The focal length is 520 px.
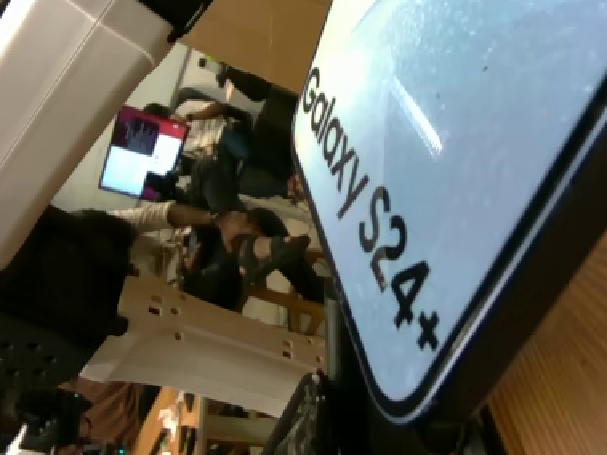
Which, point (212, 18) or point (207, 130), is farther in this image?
point (207, 130)

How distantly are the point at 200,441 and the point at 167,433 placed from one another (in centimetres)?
36.9

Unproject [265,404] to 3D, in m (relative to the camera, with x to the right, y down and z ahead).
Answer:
(-0.028, 0.139, 0.416)

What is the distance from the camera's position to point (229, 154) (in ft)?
11.548

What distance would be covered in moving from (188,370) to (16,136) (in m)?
0.203

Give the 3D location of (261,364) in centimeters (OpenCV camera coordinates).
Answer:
(-3.0, 10.4, 40.5)

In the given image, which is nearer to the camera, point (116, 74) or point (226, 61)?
point (116, 74)

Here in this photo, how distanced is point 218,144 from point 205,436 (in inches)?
91.15

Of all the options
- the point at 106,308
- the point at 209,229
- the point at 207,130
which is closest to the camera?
the point at 106,308

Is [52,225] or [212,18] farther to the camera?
[212,18]

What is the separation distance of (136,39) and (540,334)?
40.4 cm

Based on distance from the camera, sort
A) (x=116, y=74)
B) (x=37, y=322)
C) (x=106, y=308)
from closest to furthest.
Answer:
1. (x=116, y=74)
2. (x=37, y=322)
3. (x=106, y=308)

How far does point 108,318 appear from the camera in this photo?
0.346 metres

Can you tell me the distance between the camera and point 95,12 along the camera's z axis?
207 mm

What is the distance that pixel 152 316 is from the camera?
367 mm

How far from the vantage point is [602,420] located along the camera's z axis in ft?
1.224

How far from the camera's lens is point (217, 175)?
1.953m

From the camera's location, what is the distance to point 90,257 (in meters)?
0.354

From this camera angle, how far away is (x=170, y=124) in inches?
106.65

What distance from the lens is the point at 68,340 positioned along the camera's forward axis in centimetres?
33.1

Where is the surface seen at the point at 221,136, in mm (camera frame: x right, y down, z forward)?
(-531, -606, 3514)

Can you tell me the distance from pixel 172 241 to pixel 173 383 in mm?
1671

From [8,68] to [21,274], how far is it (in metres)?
0.141
